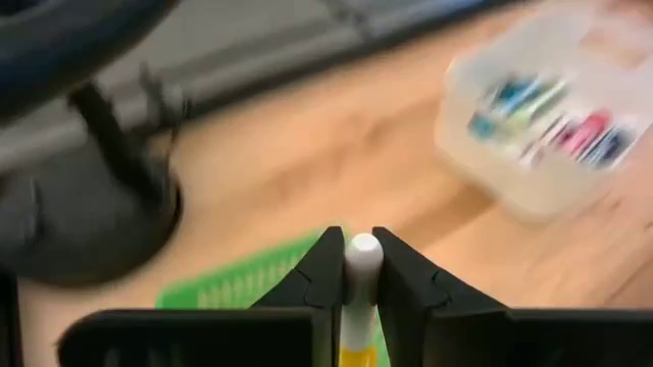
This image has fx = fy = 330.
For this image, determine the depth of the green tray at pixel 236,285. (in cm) approximately 19.9 centimetres
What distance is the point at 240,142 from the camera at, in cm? approximately 32.1 centimetres
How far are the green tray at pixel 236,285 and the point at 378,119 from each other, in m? approximately 0.221 metres
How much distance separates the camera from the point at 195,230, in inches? approximately 10.4 inches
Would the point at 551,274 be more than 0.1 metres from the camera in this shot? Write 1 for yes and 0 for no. 1
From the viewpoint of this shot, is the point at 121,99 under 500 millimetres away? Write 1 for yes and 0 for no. 1
